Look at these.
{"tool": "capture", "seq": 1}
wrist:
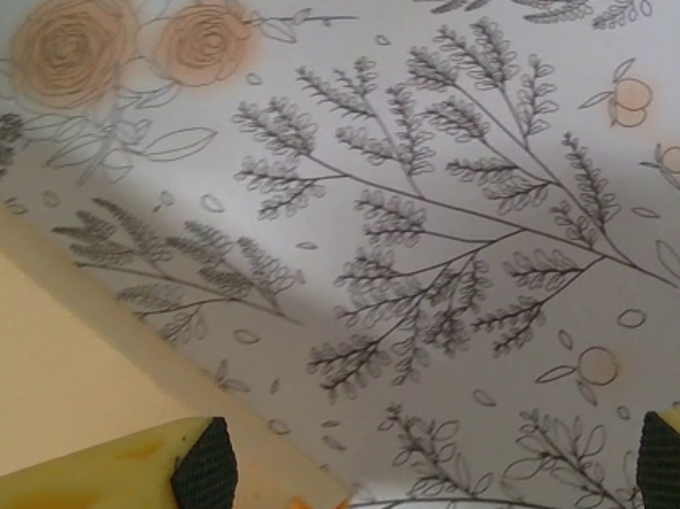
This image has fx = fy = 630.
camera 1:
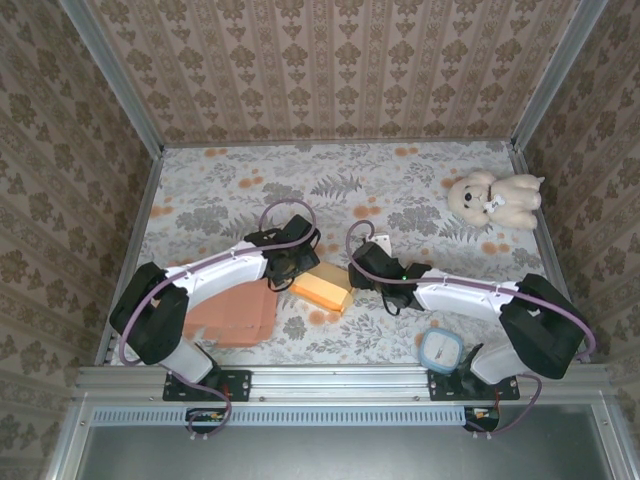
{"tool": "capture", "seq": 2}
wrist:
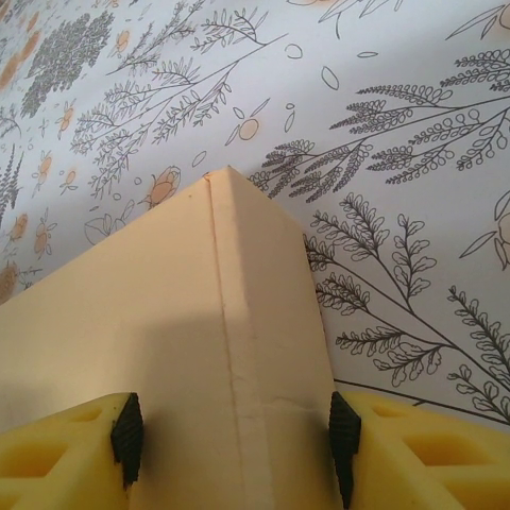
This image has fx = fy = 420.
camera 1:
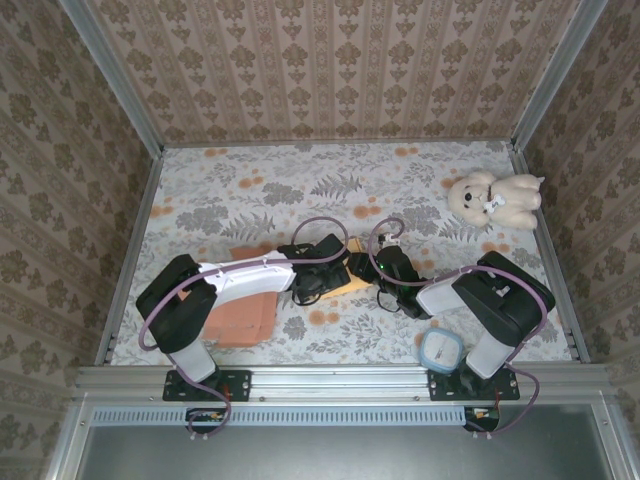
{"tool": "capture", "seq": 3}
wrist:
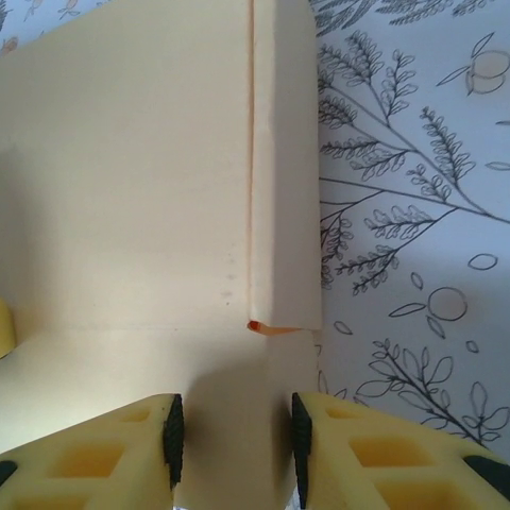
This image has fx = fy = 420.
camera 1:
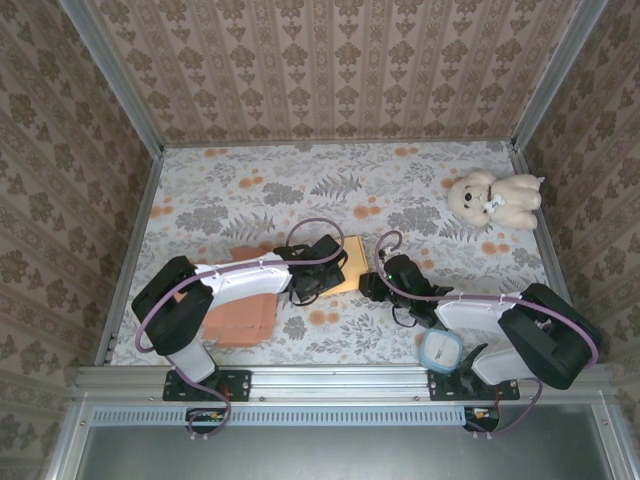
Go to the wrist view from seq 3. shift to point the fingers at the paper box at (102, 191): 0.038 metres left, then 0.038 metres up
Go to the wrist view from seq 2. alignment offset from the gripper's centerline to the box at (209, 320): 0.006 metres left, then 0.020 metres up
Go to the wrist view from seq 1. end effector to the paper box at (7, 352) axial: 0.044 metres
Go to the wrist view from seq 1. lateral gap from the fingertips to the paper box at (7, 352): 0.096 metres left
